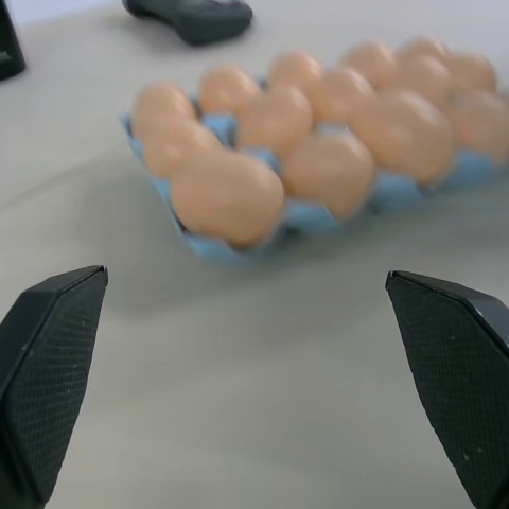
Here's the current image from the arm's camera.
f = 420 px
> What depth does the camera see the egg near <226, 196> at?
0.169 meters.
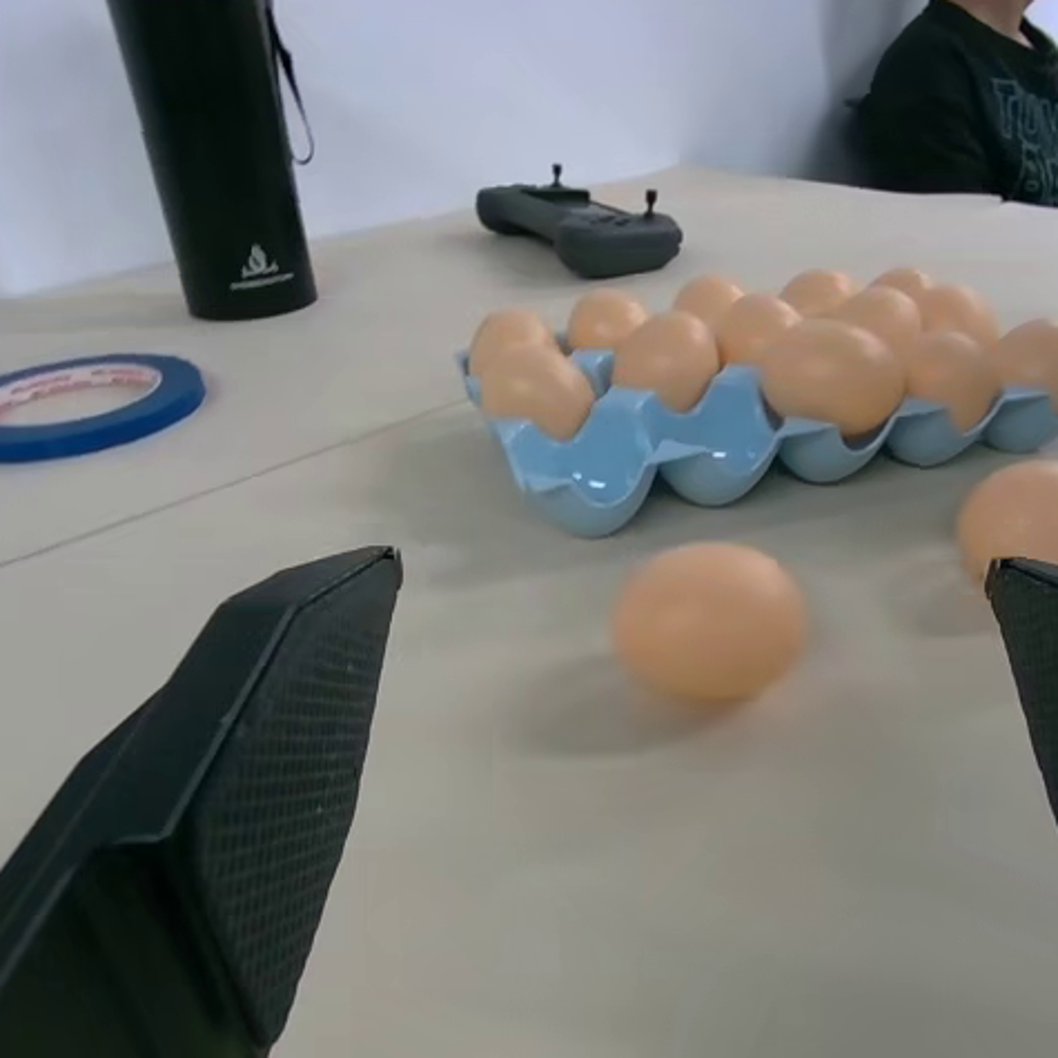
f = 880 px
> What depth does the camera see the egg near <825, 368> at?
0.303 meters.
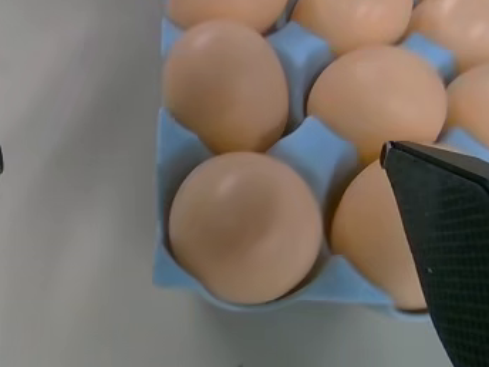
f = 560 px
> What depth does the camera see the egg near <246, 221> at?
0.141 meters.
